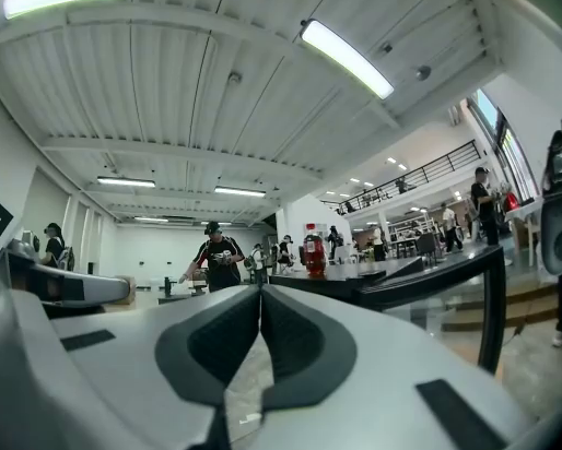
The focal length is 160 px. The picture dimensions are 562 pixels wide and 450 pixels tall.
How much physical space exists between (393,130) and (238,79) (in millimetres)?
2386

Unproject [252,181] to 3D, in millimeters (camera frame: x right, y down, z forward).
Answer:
(-657, -988, 3641)

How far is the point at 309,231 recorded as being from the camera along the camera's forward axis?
53.9cm

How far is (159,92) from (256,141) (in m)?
1.512

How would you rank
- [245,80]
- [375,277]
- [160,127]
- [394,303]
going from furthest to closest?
[160,127]
[245,80]
[375,277]
[394,303]

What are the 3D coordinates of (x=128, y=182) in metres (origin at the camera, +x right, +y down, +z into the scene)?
(-2.661, -0.670, 2.112)

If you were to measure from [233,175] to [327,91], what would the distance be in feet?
7.707

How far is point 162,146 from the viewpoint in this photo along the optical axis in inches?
75.32

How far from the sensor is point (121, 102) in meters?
1.046

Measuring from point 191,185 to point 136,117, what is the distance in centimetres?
207.8

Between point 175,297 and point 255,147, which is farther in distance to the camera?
point 255,147

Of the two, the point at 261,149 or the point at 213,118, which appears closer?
the point at 213,118

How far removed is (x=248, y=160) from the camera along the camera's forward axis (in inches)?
106.33

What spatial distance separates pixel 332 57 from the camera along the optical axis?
0.928 meters

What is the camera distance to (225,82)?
4.169 feet

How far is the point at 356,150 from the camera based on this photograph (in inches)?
108.05

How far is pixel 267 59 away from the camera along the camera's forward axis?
3.651ft

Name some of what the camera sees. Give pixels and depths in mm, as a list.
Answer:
- bottle (314,251): 514 mm
